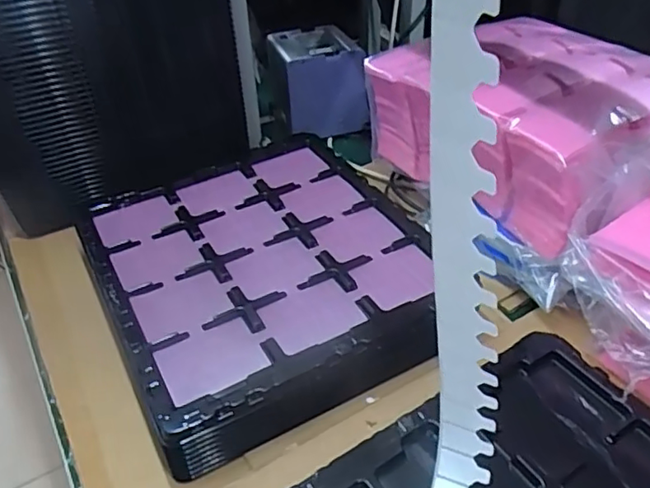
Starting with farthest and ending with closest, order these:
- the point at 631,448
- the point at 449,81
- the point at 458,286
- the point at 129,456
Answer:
the point at 129,456, the point at 631,448, the point at 458,286, the point at 449,81

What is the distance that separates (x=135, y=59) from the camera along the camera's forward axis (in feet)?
2.569

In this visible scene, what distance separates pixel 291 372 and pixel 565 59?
0.447 metres

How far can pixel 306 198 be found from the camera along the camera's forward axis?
70.5 cm

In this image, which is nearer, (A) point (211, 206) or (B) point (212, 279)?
(B) point (212, 279)

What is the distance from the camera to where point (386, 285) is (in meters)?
0.589

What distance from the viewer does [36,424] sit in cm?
133.8

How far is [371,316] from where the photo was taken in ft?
1.815

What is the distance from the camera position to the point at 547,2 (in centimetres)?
88.2

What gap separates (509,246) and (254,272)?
27.8 cm

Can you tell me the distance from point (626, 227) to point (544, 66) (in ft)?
0.670

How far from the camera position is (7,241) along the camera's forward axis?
762 mm

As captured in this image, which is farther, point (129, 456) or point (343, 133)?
point (343, 133)

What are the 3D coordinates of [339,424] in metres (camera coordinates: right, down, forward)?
(0.013, 0.165, 0.524)

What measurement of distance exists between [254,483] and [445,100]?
0.403 meters

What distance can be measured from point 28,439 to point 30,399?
0.112 m

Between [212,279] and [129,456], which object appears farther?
[212,279]

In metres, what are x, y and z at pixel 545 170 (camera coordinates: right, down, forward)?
(0.199, -0.066, 0.515)

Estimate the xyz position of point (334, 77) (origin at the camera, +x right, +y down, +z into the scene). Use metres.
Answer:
(0.015, -0.254, 0.874)

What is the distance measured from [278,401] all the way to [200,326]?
4.44 inches

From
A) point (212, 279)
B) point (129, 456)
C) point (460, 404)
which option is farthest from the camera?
point (212, 279)

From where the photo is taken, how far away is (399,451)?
437mm

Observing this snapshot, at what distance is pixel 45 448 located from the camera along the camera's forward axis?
129.3 cm
